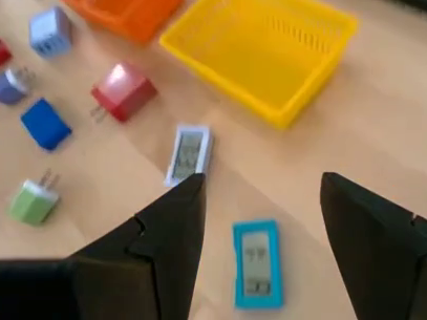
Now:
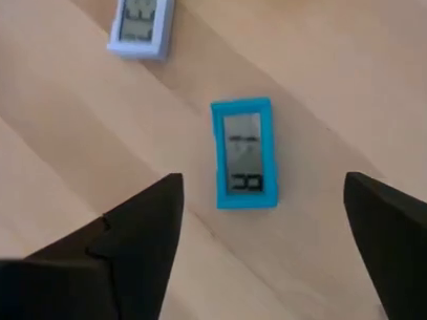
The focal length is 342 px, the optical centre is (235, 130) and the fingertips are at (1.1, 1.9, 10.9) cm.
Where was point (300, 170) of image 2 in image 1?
[301, 279]
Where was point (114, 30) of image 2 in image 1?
[169, 172]
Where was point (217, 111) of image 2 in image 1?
[237, 229]
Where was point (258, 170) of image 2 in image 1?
[267, 277]
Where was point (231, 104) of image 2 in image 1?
[247, 223]
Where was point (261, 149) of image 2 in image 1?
[269, 260]
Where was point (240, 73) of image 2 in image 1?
[255, 202]
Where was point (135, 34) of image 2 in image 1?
[184, 174]
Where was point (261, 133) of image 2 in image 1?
[269, 247]
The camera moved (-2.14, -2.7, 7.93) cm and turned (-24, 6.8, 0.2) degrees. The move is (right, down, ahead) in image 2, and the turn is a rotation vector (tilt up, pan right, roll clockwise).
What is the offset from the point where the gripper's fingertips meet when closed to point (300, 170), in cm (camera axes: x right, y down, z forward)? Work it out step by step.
In image 1: (301, 279)
Lens distortion: small
Without the rotation = (301, 279) rotated by (24, -6.8, -0.2) degrees = (256, 126)
Disparity in x = 256 - 300 = -44 px
Pixels from centre = 256 - 235 = 21 px
Depth = (focal length * move right - pixels from centre * move ahead) / disparity = (342 * (-2.14) - 21 * 7.93) / (-44) = (-731.88 - 166.53) / (-44) = -898.41 / (-44) = 20.4 cm
Right of the camera = (x - centre x) * depth / focal length = (300 - 235) * 20.4 / 342 = 3.9 cm
Down from the camera = (y - centre y) * depth / focal length = (170 - 130) * 20.4 / 342 = 2.4 cm
From the fingertips = (right, down, depth) - fingertips = (3.9, 2.4, 20.4) - (1.1, 1.9, 10.9) = (2.8, 0.5, 9.5) cm
Between the fingers? no
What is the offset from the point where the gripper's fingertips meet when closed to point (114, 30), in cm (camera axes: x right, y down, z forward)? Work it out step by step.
In image 1: (169, 172)
Lens distortion: small
Without the rotation = (169, 172) rotated by (24, -6.8, -0.2) degrees = (122, 25)
Disparity in x = 122 - 114 = 8 px, too small to triangulate
Estimated depth ~ 21.0 cm
Right of the camera = (x - centre x) * depth / focal length = (114 - 235) * 21.0 / 342 = -7.4 cm
Down from the camera = (y - centre y) * depth / focal length = (30 - 130) * 21.0 / 342 = -6.1 cm
From the fingertips = (right, down, depth) - fingertips = (-7.4, -6.1, 21.0) - (1.1, 1.9, 10.9) = (-8.5, -8.0, 10.1) cm
Between the fingers? no
